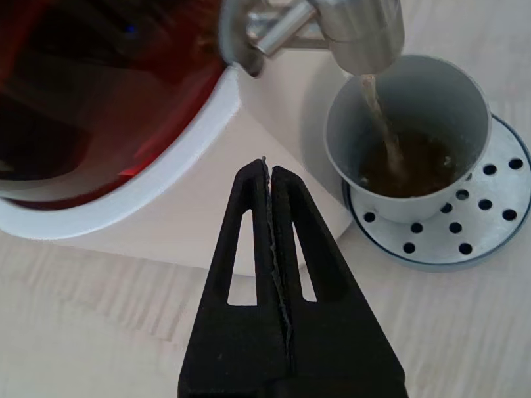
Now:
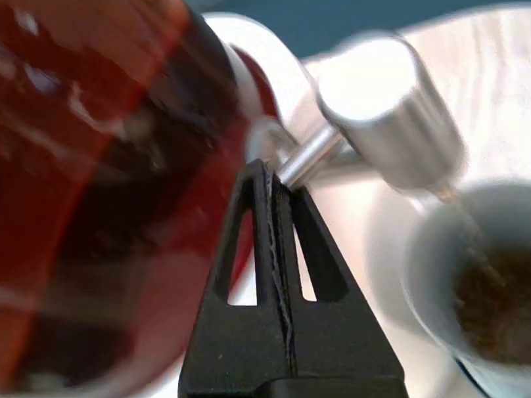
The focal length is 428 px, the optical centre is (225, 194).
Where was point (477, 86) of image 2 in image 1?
out of view
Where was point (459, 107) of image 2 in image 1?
out of view
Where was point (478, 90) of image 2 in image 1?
out of view
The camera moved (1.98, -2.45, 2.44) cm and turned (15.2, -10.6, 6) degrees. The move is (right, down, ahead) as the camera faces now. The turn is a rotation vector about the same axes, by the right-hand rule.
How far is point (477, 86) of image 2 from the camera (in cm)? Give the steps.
Same point in image 1: out of view, so can't triangulate
Depth: about 35.9 cm
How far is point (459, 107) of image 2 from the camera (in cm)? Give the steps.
Same point in image 1: out of view, so can't triangulate
Depth: about 36.3 cm
